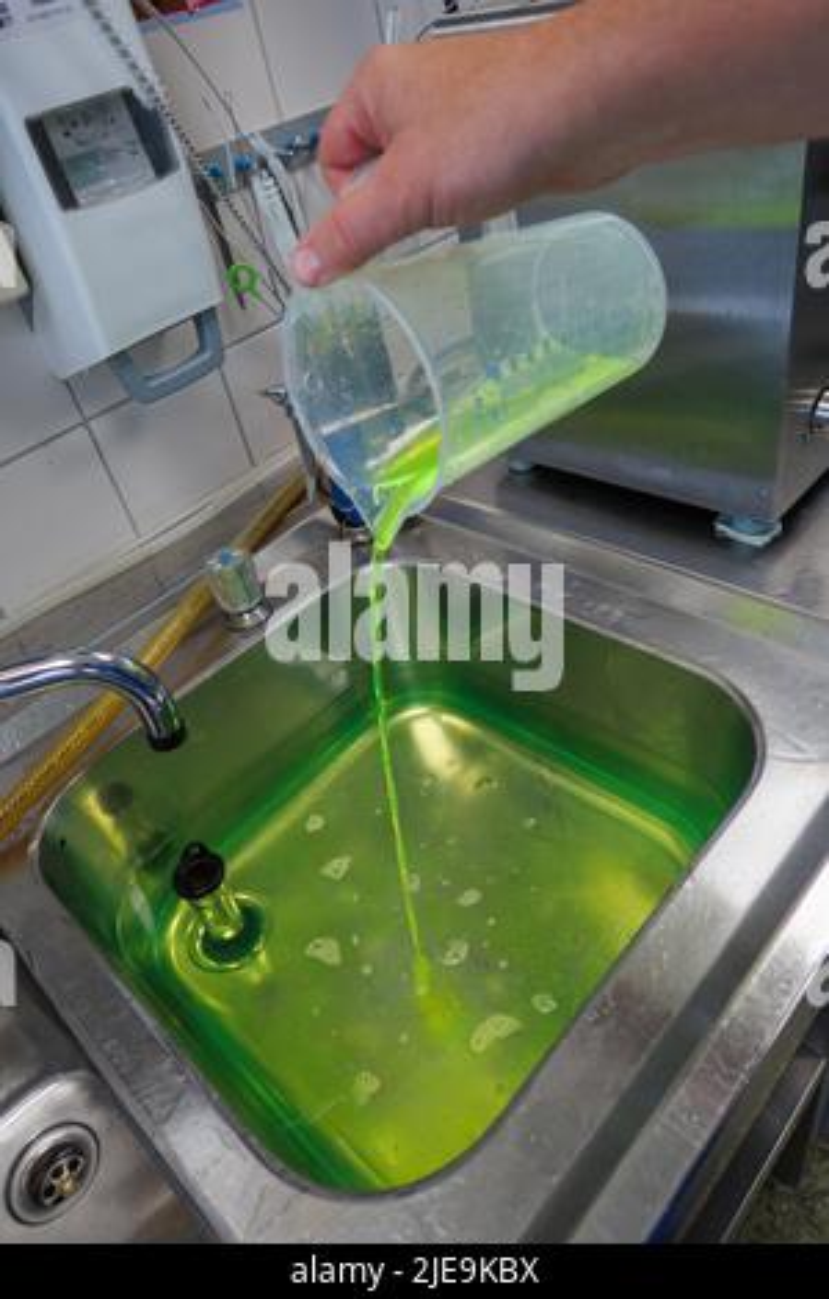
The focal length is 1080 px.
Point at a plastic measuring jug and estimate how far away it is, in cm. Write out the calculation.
Pixel: (465, 355)
Opposite edges: (305, 432), (656, 261)
Span in the image = √((656 - 305)² + (432 - 261)²) = 390 px
Real span ≈ 18.0 cm
Depth = focal length × real span / span in the image = 1080 × 18.0 / 390 = 49.8 cm
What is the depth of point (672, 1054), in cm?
42.6
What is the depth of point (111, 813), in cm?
60.2
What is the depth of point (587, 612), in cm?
60.0
